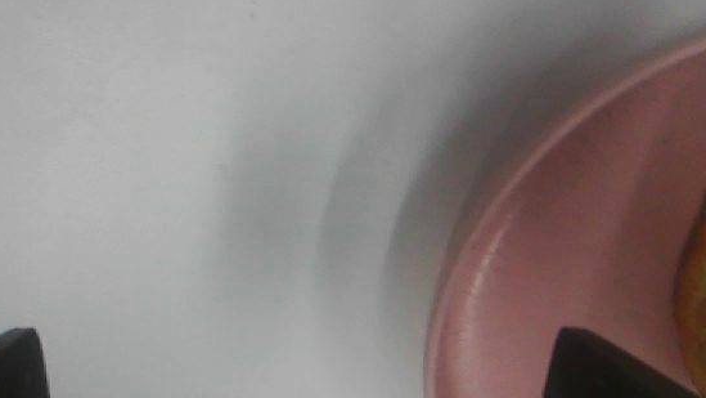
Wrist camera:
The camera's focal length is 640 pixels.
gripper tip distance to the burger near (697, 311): 16.1 cm
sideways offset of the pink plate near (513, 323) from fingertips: 7.7 cm to the right
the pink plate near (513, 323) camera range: 22.1 cm
